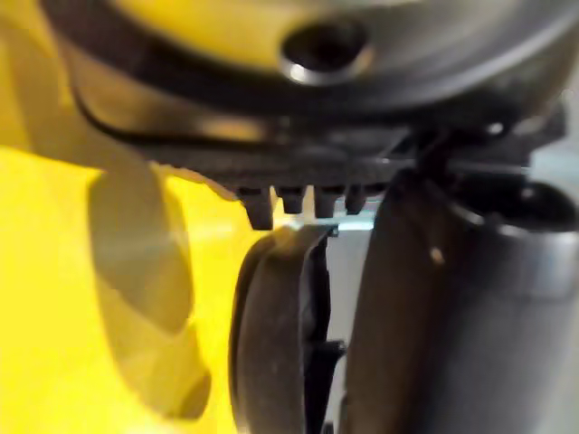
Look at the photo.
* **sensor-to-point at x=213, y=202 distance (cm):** 12.0
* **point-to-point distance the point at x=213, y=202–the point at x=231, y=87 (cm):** 8.3
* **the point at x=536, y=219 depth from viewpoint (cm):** 4.9
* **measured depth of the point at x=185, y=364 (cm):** 10.7
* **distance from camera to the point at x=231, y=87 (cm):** 4.3
